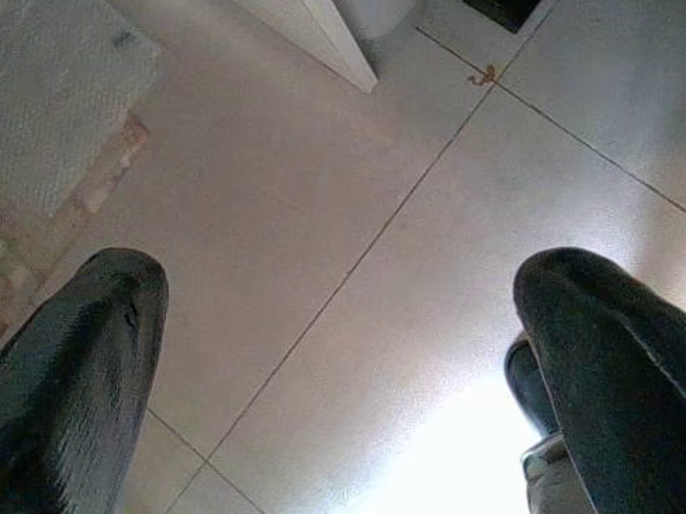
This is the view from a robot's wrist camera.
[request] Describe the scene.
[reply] The camera looks down at a pale tiled floor with dark grout lines, with two dark gripper fingers reaching in from the lower left and lower right. A greyish textured mat-like patch with a brownish edge is at the upper left, and a white angular object is at the top. Bright light reflects off the floor near the bottom.
[request] I want to know how far the tiled floor seen at (415, 337) is from the camera.
[reply] Around 643 millimetres
[request] How far into the scene is the spot at pixel (304, 97), counting from the camera?
[reply] Around 651 millimetres
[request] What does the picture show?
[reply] It shows a downward view of a light tiled floor between two dark gripper fingers.
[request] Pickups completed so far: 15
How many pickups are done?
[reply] 15 pickups are done.
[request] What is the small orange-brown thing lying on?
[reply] It is lying on the tiled floor, where the grout lines cross.
